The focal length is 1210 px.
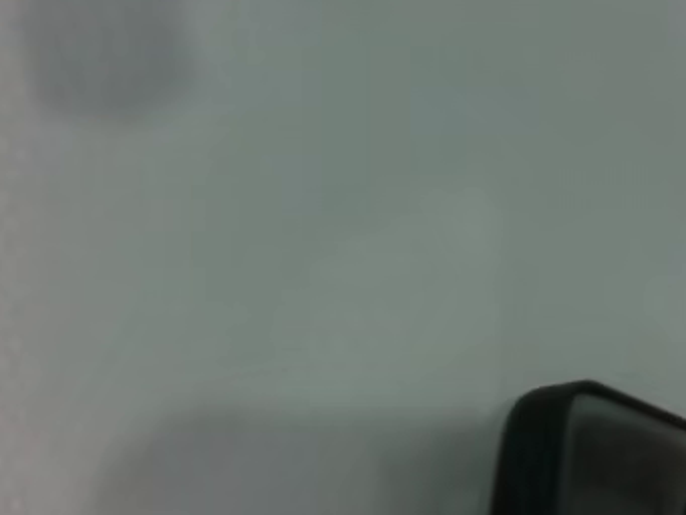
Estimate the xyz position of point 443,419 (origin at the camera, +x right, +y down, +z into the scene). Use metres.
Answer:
(0.017, 0.027, 0.202)

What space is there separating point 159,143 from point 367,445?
0.188ft

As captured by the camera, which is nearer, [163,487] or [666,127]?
[163,487]

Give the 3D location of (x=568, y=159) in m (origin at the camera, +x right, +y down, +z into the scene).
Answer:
(0.042, -0.018, 0.225)

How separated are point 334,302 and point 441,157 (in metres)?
0.034

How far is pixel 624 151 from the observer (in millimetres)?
232

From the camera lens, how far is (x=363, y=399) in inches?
7.69

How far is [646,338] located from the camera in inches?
8.89

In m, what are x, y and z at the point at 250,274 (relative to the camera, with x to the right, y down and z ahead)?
(-0.014, 0.003, 0.190)

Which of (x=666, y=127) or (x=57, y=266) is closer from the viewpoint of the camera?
(x=57, y=266)

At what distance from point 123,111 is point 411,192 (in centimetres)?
5.0

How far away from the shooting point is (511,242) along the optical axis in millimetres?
215

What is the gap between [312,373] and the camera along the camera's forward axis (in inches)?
7.56

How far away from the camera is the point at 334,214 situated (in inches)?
7.84

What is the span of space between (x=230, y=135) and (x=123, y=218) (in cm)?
2.2

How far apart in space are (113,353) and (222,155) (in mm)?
36

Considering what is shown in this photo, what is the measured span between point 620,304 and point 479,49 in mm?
54

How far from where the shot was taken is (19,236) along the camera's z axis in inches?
6.90

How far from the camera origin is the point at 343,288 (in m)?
0.197

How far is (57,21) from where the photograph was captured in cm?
18.4
